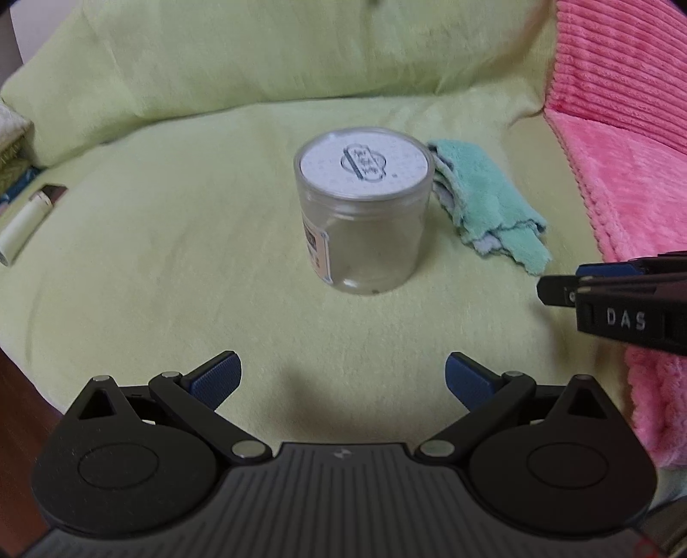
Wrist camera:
Give your best guess for how wide the container is. [inches] 3.0
Roughly how long would you say the container is (inches)? 4.6
What's the spatial distance between the green blanket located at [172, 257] and the teal cloth located at [494, 201] (inches)? 11.4
